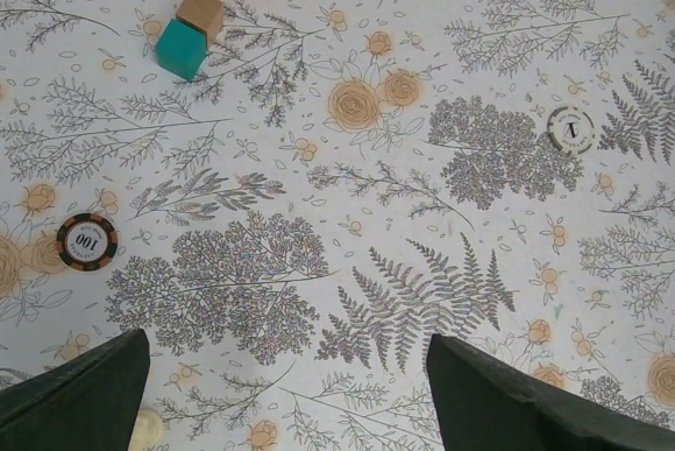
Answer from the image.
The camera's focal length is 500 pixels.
Operator: How far the fingers are from the teal cube? Tell me briefly.
Robot: Something like 26.8 cm.
Operator: Where along the depth axis is the round token near (87, 234), counting from the camera? Answer in a sentence.
Robot: Its depth is about 33.8 cm.
Operator: The round token near (87, 234), left of the hand or right of it? Tell me briefly.
Robot: Looks like left.
